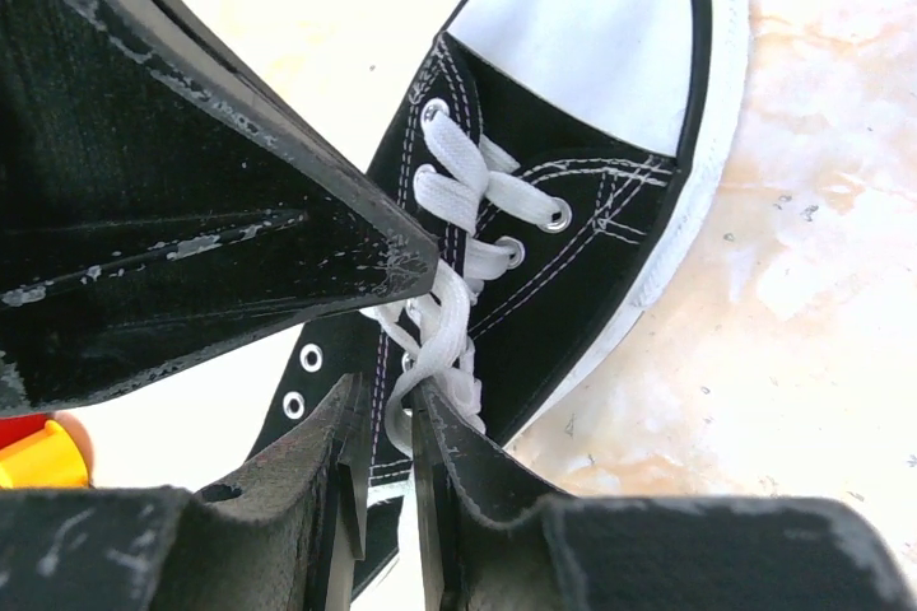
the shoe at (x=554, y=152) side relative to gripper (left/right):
Right
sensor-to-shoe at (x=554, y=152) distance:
13.6 cm
